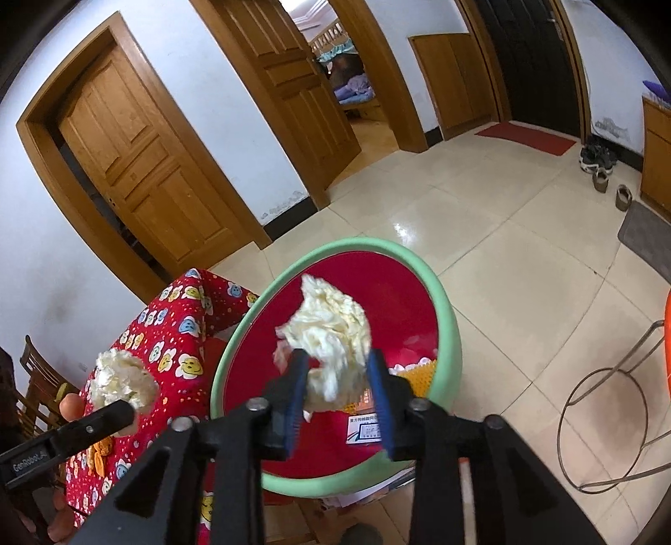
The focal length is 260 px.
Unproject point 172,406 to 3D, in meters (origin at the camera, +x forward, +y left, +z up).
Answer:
(0.199, 0.162, -0.115)

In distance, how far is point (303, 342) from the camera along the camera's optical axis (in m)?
0.122

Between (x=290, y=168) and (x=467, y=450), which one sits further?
(x=290, y=168)

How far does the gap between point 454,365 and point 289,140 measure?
1489 mm

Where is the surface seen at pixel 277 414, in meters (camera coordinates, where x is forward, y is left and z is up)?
(0.076, 0.019, -0.040)

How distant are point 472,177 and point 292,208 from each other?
1085 millimetres

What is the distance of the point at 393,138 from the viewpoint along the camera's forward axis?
2.042 m

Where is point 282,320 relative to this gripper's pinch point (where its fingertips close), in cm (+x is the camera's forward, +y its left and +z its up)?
(18.7, 6.8, 0.0)

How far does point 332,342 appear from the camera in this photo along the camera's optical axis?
0.118 m

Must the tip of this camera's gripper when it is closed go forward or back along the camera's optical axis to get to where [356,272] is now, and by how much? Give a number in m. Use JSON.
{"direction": "forward", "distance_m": 0.153}

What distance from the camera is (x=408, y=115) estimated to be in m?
1.445

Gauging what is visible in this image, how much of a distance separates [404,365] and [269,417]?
34.1 centimetres

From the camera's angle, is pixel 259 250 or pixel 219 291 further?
pixel 259 250

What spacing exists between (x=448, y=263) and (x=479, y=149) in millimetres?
1131

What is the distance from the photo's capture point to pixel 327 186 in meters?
1.807

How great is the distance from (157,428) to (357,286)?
0.275 meters

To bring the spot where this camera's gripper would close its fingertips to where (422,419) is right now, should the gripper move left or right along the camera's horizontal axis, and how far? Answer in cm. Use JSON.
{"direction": "right", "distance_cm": 2.6}

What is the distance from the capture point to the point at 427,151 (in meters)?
1.601

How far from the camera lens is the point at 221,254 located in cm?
172.6

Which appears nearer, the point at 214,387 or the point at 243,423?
the point at 243,423

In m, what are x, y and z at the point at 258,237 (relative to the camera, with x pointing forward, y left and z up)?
(1.542, 0.482, 0.336)

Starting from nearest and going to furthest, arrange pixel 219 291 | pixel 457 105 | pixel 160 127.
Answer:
pixel 219 291, pixel 160 127, pixel 457 105

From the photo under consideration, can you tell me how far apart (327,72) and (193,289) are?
4.715m

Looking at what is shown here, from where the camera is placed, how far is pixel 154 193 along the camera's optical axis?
1.322 metres

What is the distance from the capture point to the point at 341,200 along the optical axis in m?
1.584

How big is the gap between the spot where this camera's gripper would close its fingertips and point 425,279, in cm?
10.0

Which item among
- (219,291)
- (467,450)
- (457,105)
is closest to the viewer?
(467,450)
